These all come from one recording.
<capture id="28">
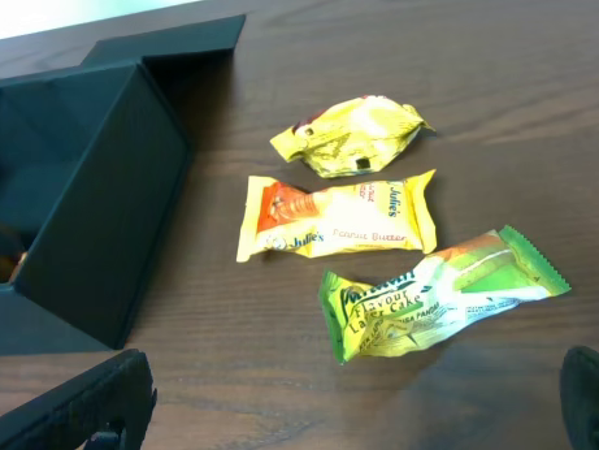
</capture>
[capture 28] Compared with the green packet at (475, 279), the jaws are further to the left in the image.
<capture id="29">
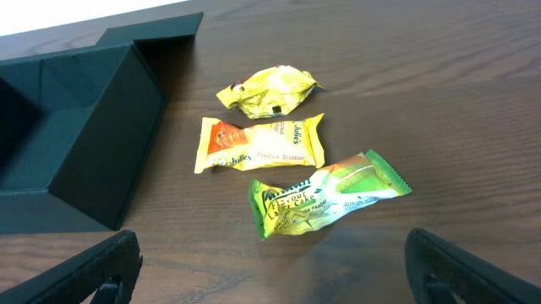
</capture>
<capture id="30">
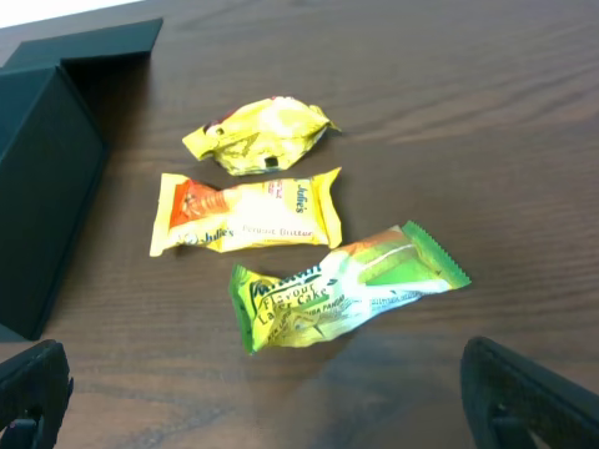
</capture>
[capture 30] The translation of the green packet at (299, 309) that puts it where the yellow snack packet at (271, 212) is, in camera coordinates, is 0.5 in to the left, 2.0 in up and 2.0 in forward.
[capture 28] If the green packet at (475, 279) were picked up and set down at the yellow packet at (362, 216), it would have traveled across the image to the left.
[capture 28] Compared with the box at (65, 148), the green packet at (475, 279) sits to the right in the photo.
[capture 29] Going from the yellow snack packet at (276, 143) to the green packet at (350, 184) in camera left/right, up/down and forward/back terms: 2.2 in to the right, 1.3 in down and 1.7 in back.
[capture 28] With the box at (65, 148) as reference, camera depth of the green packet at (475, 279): closer.
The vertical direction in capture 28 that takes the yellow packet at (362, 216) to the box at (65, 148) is up.
